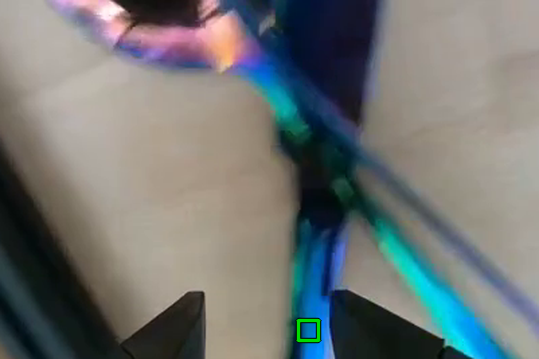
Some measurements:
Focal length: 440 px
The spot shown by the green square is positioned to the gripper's right.
